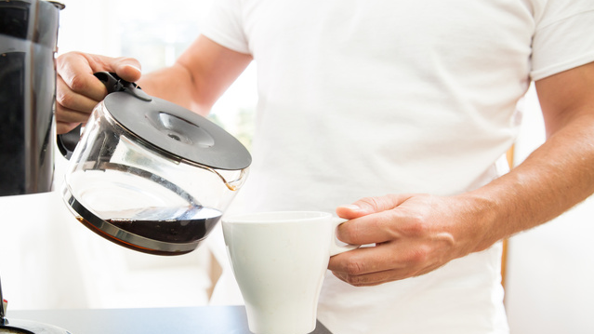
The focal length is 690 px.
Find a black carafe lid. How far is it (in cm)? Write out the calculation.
Location: (172, 126)
Opposite edges: (96, 74), (248, 166)
Apparent size = sqrt((248 - 96)^2 + (166 - 74)^2) = 178 px
Actual size: about 15.1 cm
Depth = focal length * actual size / apparent size = 690 * 15.1 / 178 = 58.5 cm
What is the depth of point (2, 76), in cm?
43.1
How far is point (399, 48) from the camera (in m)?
0.857
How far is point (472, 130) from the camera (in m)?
0.850
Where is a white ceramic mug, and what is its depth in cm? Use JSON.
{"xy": [282, 266], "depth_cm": 53.7}
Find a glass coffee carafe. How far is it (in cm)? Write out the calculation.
Location: (152, 171)
Opposite edges: (76, 145), (231, 199)
Apparent size = sqrt((231 - 76)^2 + (199 - 145)^2) = 164 px
Actual size: about 14.2 cm
Depth = focal length * actual size / apparent size = 690 * 14.2 / 164 = 59.7 cm
